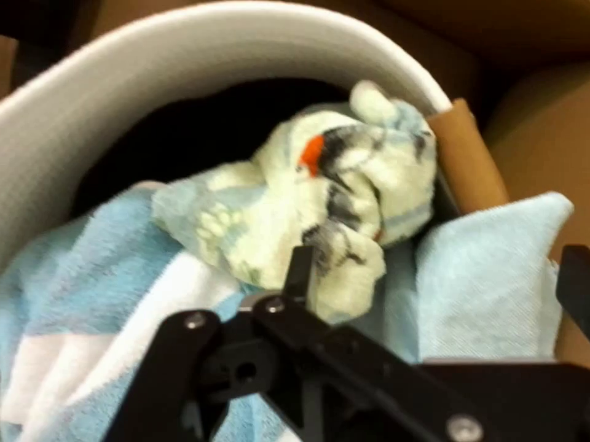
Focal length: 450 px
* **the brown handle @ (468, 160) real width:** 3 centimetres.
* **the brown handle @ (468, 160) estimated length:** 6 centimetres.
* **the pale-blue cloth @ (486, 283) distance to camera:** 26 centimetres.
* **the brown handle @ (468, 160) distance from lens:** 26 centimetres.
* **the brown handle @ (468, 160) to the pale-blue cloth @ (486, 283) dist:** 7 centimetres.
